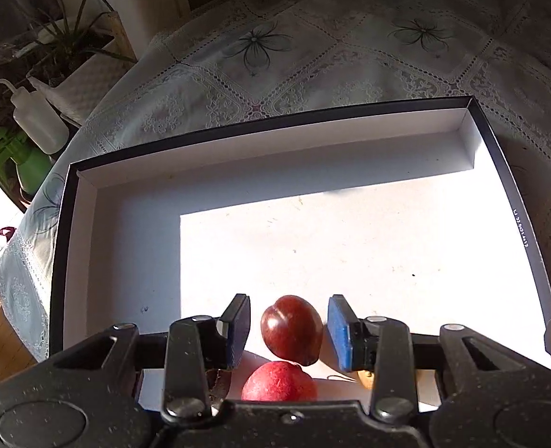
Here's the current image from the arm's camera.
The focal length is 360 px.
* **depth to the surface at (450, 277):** 21.3 cm.
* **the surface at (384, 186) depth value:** 24.4 cm.
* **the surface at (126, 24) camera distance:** 36.2 cm.
